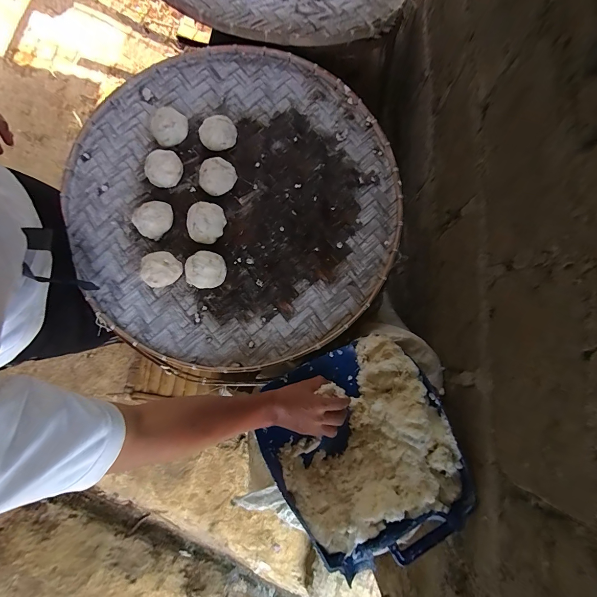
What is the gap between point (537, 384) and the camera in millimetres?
399

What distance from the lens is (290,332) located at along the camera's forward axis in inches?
24.97

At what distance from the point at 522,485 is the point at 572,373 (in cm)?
17.9

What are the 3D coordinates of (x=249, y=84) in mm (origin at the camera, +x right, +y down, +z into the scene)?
(-113, -498, 716)

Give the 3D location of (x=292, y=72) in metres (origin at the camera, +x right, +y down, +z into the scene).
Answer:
(-0.014, -0.529, 0.720)

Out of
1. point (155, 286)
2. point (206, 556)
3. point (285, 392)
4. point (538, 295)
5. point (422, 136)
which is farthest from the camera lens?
point (206, 556)

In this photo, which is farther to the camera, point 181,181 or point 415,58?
point 415,58

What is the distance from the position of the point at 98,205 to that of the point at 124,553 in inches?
51.38

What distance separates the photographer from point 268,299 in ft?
2.086

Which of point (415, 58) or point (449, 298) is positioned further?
point (415, 58)

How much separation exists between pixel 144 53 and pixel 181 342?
5.318 ft

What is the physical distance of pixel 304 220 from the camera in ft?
2.211

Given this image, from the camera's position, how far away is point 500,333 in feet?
1.582

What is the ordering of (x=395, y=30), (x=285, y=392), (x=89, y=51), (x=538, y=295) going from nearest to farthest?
(x=538, y=295)
(x=285, y=392)
(x=395, y=30)
(x=89, y=51)

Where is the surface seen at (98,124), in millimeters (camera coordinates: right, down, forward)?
(-444, -386, 684)

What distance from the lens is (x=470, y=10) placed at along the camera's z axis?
635mm

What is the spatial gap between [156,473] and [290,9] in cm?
153.4

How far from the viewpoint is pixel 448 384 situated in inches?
24.44

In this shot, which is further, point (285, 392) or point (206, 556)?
point (206, 556)

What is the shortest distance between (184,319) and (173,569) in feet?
3.893

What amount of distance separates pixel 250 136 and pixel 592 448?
30.32 inches

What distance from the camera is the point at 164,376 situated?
837 millimetres

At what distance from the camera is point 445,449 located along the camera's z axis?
0.522 m
